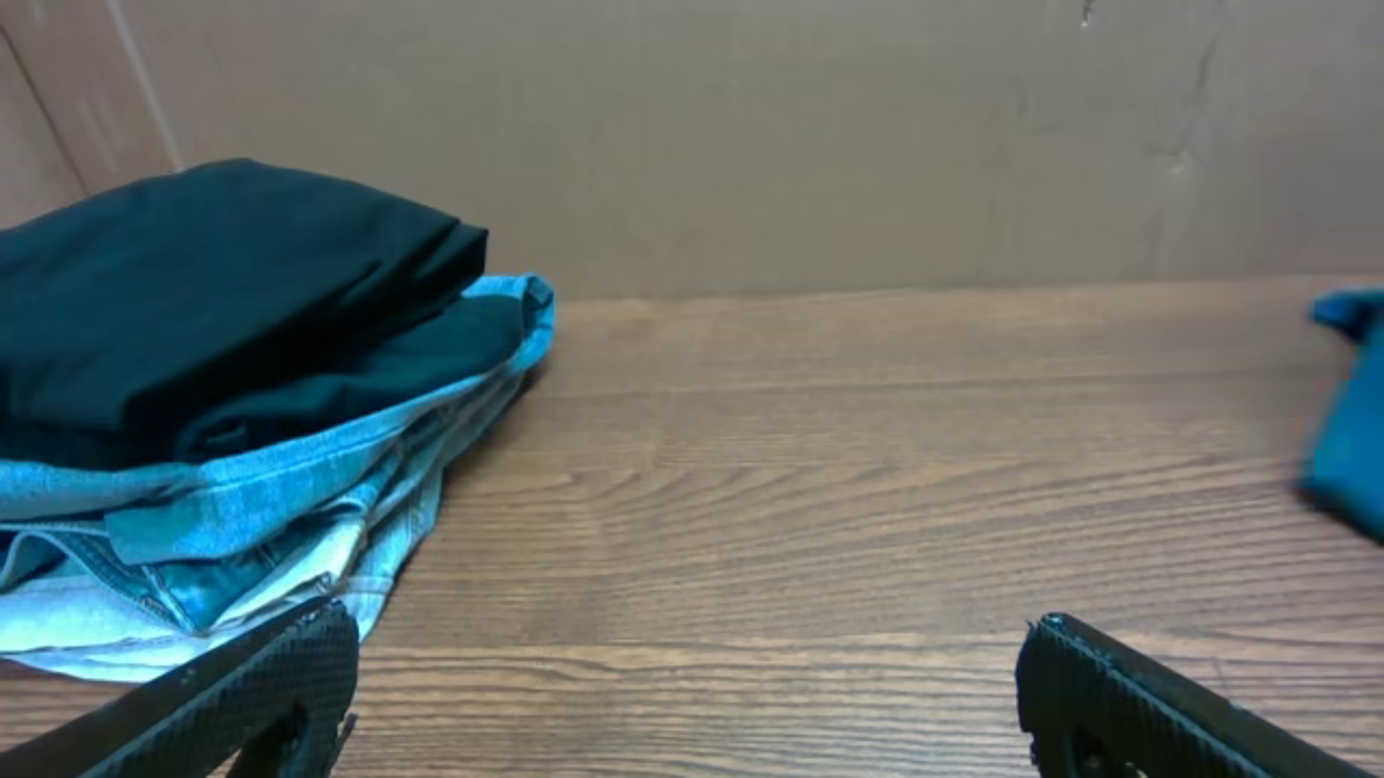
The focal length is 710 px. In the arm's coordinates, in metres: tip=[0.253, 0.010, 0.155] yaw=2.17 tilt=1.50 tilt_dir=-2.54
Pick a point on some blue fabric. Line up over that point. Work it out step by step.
Blue fabric: at (1343, 478)
Where the gripper would land: below the picture
Offset right in the picture ≈ 0.322 m
Offset up in the picture ≈ 0.215 m
Picture right, in the arm's axes = (cos(yaw), sin(yaw)) = (cos(2.17), sin(2.17)) = (-0.564, 0.826)
Picture up, in the arm's axes = (-sin(yaw), cos(yaw)) = (-0.826, -0.564)
Move = offset right * picture right + offset up * picture up = 0.322 * (-0.564, 0.826) + 0.215 * (-0.826, -0.564) = (-0.359, 0.145) m
Goal = tip + move = (0.253, 0.010) + (-0.359, 0.145) = (-0.106, 0.155) m
Length of the move = sqrt((-0.359)^2 + 0.145^2) = 0.387 m
Already lined up (within 0.02 m)? 0.387 >= 0.02, so no
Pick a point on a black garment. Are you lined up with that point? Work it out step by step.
Black garment: at (213, 282)
Where the gripper would land: below the picture
Offset right in the picture ≈ -0.207 m
Offset up in the picture ≈ 0.215 m
Picture right, in the arm's axes = (cos(yaw), sin(yaw)) = (cos(2.17), sin(2.17)) = (-0.564, 0.826)
Picture up, in the arm's axes = (-sin(yaw), cos(yaw)) = (-0.826, -0.564)
Move = offset right * picture right + offset up * picture up = -0.207 * (-0.564, 0.826) + 0.215 * (-0.826, -0.564) = (-0.061, -0.292) m
Goal = tip + move = (0.253, 0.010) + (-0.061, -0.292) = (0.192, -0.282) m
Length of the move = sqrt((-0.061)^2 + (-0.292)^2) = 0.298 m
Lined up (within 0.02 m)? 0.298 >= 0.02, so no
